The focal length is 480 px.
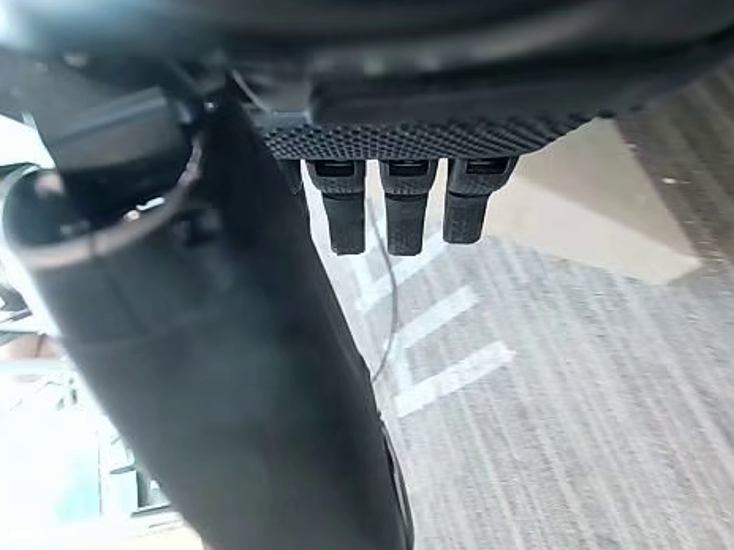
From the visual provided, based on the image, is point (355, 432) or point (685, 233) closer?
point (355, 432)

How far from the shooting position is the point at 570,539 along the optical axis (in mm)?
693

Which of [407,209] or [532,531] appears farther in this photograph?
[532,531]

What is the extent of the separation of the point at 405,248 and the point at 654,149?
65.6cm

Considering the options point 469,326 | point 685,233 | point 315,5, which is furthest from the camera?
point 469,326

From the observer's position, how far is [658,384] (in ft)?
2.082

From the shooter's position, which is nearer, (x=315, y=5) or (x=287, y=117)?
(x=315, y=5)

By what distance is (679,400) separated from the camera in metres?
0.614

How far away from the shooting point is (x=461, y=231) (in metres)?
0.161

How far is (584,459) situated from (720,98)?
525 mm

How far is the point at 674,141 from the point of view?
65.7 cm

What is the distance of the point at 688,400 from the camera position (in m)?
0.604

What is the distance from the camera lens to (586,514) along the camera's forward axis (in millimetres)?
681

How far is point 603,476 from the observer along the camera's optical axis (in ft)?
2.201

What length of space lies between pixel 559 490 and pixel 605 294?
0.306 m

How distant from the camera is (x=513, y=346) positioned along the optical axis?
0.808m

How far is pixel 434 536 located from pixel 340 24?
0.983 m

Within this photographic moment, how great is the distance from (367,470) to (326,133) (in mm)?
54

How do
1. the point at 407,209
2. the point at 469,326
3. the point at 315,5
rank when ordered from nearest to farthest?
the point at 315,5, the point at 407,209, the point at 469,326

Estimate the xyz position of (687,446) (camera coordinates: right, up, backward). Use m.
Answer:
(0.408, -0.219, -0.599)

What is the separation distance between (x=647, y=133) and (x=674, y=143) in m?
0.042

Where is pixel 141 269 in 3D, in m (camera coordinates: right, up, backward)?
(-0.022, 0.001, -0.047)

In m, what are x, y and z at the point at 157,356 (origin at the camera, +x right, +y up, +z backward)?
(-0.022, -0.009, -0.050)
